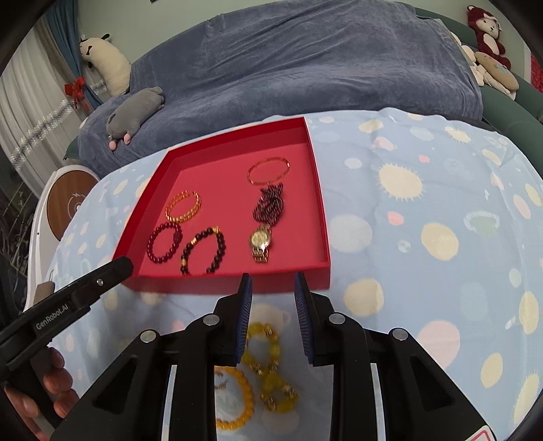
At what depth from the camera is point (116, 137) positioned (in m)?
0.87

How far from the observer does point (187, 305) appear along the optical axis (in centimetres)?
19.6

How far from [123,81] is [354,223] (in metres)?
1.96

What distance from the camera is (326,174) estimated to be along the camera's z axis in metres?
0.26

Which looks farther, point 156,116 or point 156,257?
point 156,116

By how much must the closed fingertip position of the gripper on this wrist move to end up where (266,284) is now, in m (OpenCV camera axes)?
(-0.006, 0.008, 0.036)

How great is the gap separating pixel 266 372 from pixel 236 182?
0.24 meters

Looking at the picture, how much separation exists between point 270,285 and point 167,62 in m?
1.61

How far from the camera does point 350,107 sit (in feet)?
2.25

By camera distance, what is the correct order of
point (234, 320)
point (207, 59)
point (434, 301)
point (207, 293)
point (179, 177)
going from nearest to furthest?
1. point (234, 320)
2. point (434, 301)
3. point (207, 293)
4. point (179, 177)
5. point (207, 59)

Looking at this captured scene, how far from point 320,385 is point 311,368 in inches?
0.66

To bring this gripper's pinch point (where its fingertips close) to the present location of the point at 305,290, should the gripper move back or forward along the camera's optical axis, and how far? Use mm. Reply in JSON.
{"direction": "back", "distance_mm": 26}

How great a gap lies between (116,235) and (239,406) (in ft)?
1.12

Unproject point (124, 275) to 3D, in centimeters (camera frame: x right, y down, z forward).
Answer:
(-12.1, 3.9, 13.8)

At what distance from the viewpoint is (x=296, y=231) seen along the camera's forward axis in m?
0.22

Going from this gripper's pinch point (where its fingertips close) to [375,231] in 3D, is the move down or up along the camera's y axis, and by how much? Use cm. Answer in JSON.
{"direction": "up", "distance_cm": 3.3}

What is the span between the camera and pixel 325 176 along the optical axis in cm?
26.2

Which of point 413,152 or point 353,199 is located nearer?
point 353,199

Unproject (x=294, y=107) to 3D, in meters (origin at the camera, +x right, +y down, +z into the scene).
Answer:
(0.085, -0.470, 0.721)

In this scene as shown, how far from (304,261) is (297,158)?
6.54 inches

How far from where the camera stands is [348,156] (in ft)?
0.91

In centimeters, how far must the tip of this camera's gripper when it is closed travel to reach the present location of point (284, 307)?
5.6

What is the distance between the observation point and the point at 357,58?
0.74 meters

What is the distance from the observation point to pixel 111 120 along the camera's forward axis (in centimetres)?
80.0

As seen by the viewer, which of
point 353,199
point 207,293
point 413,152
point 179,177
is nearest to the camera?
point 207,293

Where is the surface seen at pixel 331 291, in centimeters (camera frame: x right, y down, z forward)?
(5.1, 5.4, 17.2)

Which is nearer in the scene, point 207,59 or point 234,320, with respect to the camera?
point 234,320
